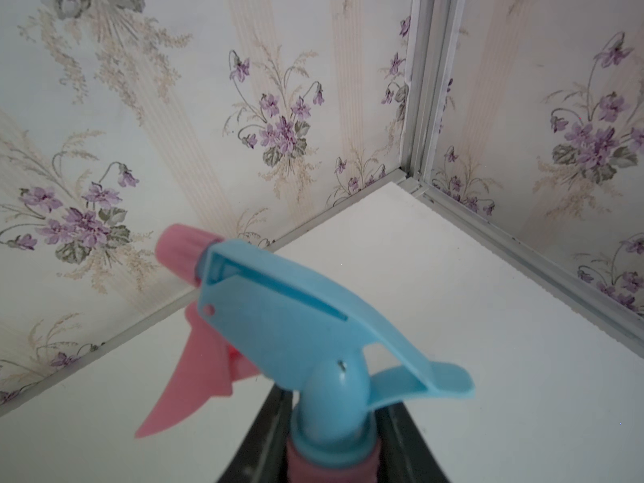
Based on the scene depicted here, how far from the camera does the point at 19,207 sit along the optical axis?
23.9cm

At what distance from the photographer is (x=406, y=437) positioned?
68mm

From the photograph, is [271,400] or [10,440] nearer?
[271,400]

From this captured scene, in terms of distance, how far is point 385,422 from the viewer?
76 mm

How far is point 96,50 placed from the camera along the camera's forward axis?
21.2 cm

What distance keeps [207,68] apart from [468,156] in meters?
0.361

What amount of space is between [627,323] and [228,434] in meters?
0.437

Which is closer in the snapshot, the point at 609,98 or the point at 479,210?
the point at 609,98

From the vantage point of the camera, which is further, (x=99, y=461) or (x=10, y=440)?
(x=10, y=440)

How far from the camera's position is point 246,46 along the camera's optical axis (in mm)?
263

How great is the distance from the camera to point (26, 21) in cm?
18.7

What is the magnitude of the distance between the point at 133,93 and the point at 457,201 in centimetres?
44.2

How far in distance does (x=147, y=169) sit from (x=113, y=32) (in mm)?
105

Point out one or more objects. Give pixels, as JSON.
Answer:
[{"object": "blue spray bottle", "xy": [307, 317]}]

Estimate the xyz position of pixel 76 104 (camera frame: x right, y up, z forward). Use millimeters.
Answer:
(-198, 103, 223)

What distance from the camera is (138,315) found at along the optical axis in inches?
13.62

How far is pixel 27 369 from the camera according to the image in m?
0.305

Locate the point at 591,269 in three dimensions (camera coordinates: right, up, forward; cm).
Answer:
(33.7, -3.2, 33.1)
